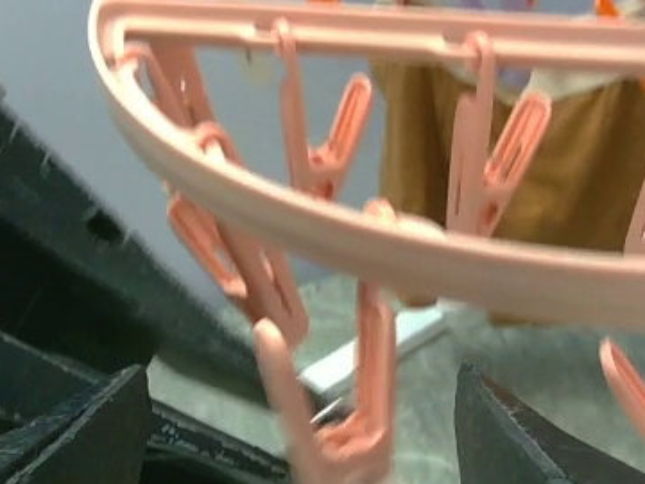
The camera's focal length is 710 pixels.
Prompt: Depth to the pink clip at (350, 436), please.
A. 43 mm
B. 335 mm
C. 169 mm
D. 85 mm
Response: C.

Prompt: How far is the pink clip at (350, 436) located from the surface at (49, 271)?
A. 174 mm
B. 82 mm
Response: B.

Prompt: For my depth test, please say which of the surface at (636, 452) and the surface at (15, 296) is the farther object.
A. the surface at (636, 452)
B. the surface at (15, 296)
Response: A.

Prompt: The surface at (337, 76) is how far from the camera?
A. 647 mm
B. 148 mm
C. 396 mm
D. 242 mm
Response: A.

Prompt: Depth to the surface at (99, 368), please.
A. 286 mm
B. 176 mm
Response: B.

